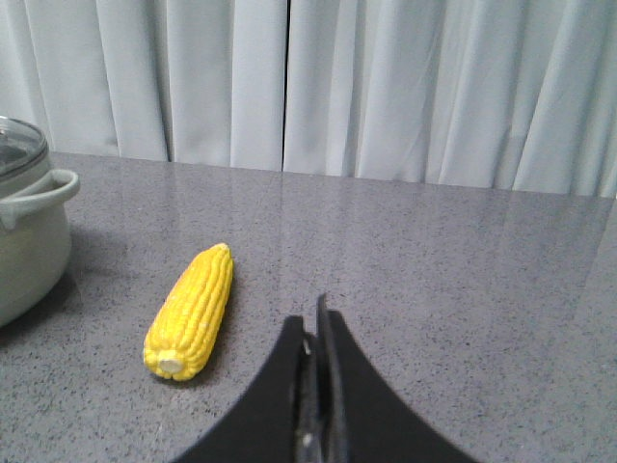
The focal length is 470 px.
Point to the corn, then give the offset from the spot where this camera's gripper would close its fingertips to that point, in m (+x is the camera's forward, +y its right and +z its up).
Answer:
[191, 309], offset (0.259, -0.093, -0.038)

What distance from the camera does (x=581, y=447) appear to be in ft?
1.10

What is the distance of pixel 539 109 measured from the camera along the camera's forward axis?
741 mm

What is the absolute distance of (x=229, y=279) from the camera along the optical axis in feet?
1.50

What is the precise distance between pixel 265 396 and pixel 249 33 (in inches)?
28.52

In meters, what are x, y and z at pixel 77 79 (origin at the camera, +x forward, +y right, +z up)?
(0.779, -0.371, 0.229)

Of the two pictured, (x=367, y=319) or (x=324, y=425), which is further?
(x=367, y=319)

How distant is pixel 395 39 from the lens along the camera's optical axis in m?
0.71

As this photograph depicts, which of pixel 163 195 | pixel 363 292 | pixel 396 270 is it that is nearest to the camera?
pixel 363 292

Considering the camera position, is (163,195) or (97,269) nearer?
(97,269)

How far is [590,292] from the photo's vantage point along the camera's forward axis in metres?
0.52

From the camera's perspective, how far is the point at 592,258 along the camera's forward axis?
0.60m

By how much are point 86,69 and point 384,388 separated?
82.7 centimetres

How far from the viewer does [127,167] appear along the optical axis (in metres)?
0.79

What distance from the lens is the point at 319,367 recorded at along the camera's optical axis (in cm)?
9.6

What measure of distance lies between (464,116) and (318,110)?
9.09 inches

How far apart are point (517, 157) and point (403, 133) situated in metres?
0.19

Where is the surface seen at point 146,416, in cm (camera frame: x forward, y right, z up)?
(33.8, -11.3, -13.8)
